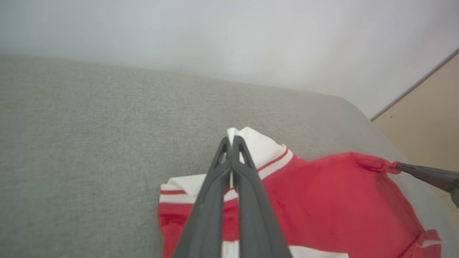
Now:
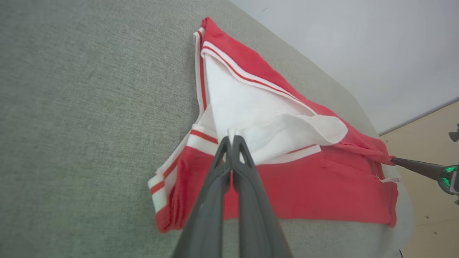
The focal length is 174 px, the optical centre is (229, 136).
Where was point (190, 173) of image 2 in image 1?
out of view
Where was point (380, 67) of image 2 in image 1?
[363, 62]
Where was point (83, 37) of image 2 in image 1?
out of view
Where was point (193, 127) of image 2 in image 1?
out of view
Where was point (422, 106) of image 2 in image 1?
[412, 78]
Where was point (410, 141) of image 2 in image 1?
[411, 114]
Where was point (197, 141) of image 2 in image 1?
out of view
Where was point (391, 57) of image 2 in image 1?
[371, 50]
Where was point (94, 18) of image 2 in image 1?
out of view
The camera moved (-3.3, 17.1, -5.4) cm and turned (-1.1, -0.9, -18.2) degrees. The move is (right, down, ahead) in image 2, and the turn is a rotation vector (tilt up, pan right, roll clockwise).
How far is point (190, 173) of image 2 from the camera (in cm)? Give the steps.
In image 1: out of view, so can't triangulate
Depth by eye ~ 12.7 cm
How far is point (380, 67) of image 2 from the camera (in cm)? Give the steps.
In image 1: (363, 62)
Lens distortion: too large to triangulate
Depth by eye ~ 72.3 cm
